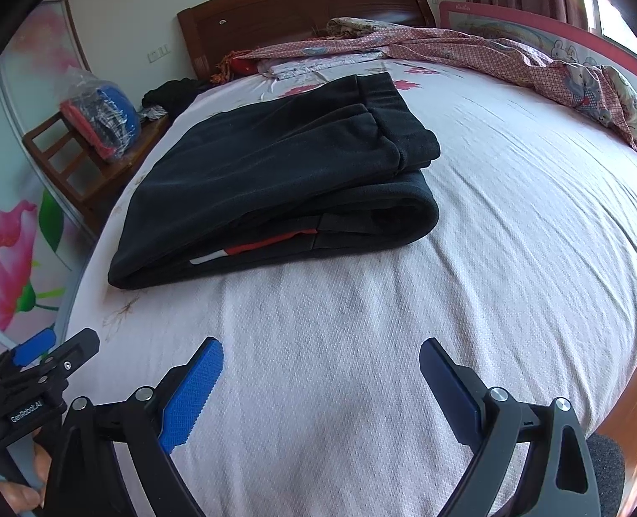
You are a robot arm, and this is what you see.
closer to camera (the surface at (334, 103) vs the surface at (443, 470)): the surface at (443, 470)
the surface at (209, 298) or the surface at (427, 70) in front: the surface at (209, 298)
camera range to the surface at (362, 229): 17.4cm
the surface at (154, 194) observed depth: 21.2cm
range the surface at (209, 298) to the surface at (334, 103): 20.7cm
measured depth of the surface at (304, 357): 14.6cm
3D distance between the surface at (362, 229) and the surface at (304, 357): 9.1cm
